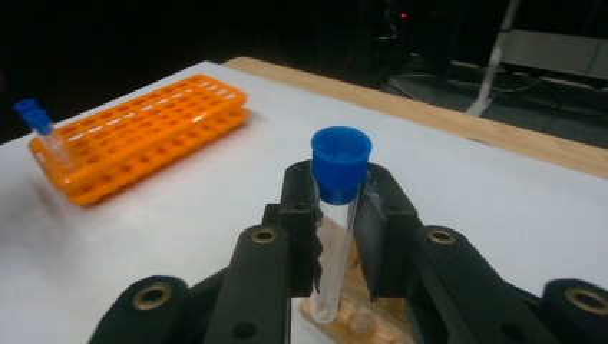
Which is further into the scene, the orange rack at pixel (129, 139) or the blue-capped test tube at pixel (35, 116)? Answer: the orange rack
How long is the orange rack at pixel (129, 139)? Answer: ~236 mm
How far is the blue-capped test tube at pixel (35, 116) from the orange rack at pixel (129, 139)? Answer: ~92 mm
